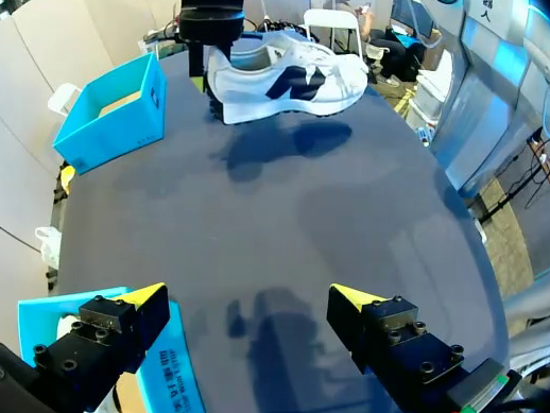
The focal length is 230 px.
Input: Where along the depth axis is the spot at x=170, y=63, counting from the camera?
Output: 77.6cm, roughly.
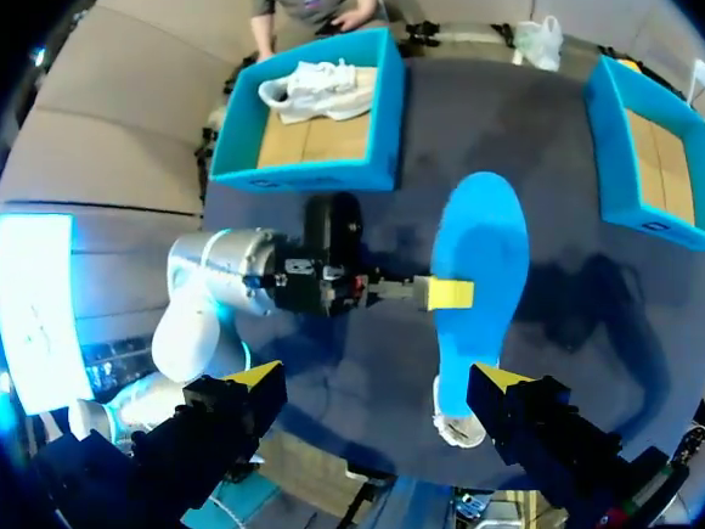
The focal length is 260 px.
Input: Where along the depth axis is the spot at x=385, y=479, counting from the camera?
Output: 89.9cm, roughly.
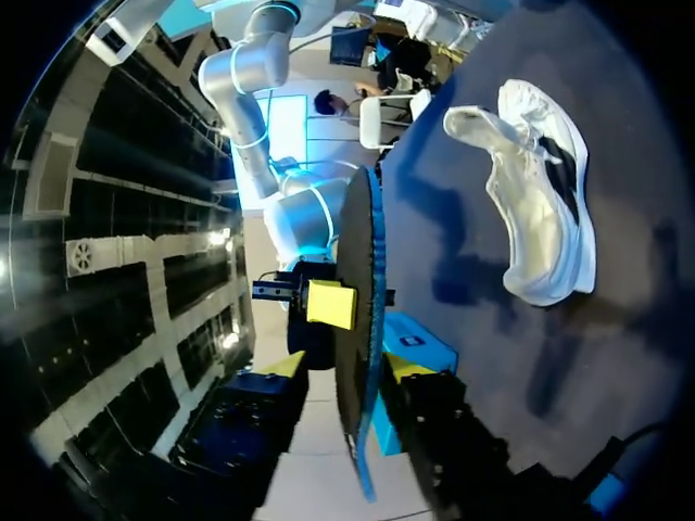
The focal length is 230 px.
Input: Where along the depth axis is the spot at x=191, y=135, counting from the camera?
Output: 397.0cm, roughly.
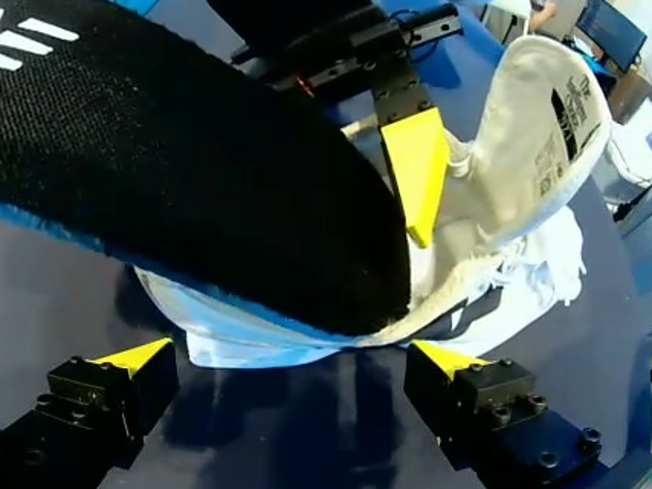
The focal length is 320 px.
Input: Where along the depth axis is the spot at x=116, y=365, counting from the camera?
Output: 7.2cm, roughly.
